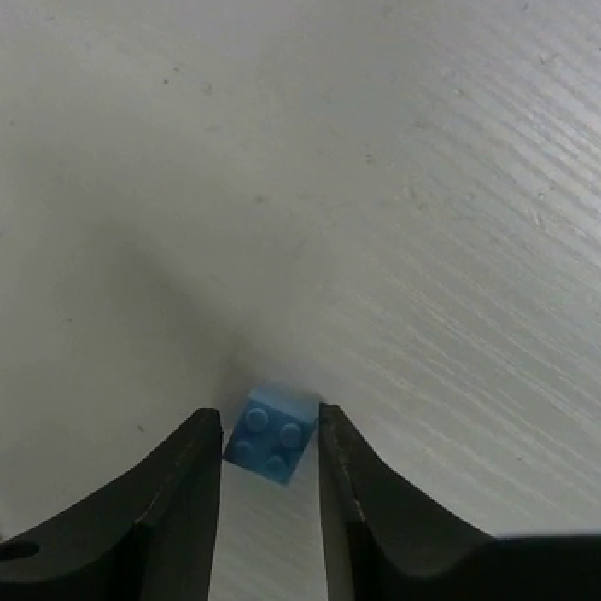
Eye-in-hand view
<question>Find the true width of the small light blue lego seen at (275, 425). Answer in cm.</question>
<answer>1.6 cm.</answer>
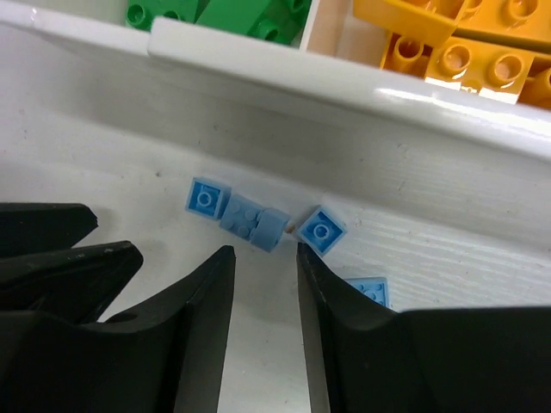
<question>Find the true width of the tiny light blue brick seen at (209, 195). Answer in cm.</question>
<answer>1.7 cm.</answer>
